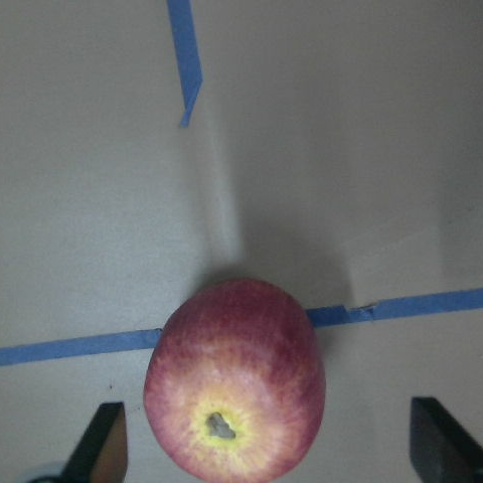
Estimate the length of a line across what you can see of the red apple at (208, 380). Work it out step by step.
Physical span: about 6.9 cm
Opposite edges: (146, 380), (324, 380)
Span in pixels = 324 - 146 = 178 px
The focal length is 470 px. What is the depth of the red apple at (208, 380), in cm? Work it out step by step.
Distance = focal length * physical span / span in pixels = 470 * 6.9 / 178 = 18.2 cm
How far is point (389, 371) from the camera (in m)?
0.23
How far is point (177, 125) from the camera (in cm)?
21.1
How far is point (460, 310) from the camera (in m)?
0.22
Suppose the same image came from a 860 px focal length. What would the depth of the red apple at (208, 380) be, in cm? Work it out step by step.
Distance = focal length * physical span / span in pixels = 860 * 6.9 / 178 = 33.3 cm
